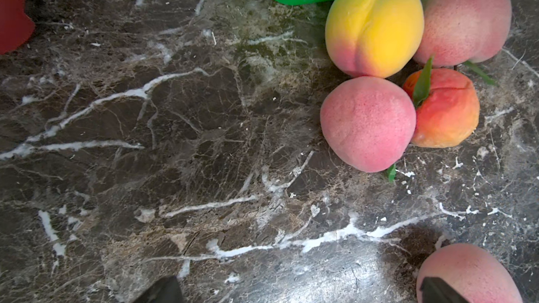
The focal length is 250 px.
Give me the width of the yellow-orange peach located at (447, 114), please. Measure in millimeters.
Around 48 mm
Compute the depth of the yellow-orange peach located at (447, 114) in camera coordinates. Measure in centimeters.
Around 20.7 cm
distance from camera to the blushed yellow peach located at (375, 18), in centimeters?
Around 19.5 cm
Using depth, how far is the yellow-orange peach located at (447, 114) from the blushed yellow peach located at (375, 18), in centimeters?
Around 9.4 cm
